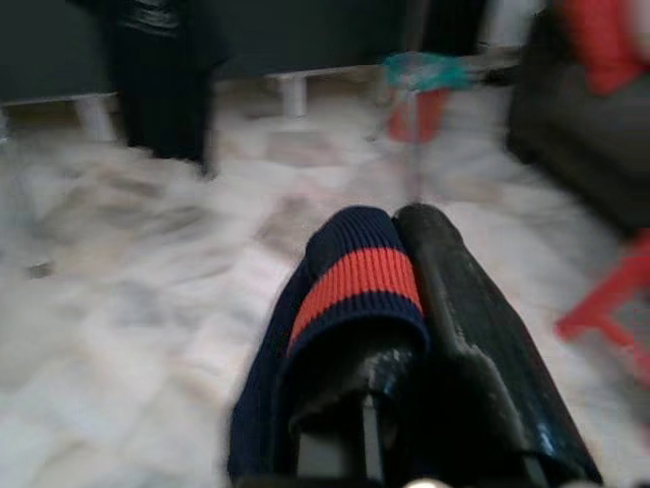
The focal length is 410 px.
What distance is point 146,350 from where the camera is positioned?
869 millimetres

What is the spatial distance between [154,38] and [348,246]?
3.346 ft

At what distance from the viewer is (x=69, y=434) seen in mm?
769

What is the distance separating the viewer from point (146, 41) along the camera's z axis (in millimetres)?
909

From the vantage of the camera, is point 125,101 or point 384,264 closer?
point 384,264

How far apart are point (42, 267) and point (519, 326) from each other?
1178mm

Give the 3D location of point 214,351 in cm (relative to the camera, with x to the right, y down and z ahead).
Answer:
(-23.9, 23.8, 87.2)

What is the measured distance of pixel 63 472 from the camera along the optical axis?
2.414ft

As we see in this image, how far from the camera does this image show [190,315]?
92.9 cm

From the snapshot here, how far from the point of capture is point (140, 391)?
2.669 ft

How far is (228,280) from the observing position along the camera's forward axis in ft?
3.303

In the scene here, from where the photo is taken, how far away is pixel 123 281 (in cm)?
99.3

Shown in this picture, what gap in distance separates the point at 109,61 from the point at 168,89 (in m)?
0.152

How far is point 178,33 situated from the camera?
2.949 ft

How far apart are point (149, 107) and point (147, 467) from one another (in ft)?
2.590

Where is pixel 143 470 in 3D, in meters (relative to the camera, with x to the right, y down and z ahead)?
(-0.329, 0.414, 0.734)

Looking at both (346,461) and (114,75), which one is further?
(114,75)

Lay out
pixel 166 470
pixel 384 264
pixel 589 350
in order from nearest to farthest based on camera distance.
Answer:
pixel 384 264, pixel 166 470, pixel 589 350

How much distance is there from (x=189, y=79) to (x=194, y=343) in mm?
599

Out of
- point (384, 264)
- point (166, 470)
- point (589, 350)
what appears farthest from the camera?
point (589, 350)

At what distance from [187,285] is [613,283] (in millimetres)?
914

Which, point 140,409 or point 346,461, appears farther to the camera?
point 140,409

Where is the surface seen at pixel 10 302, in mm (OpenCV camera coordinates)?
(-726, 146, 939)
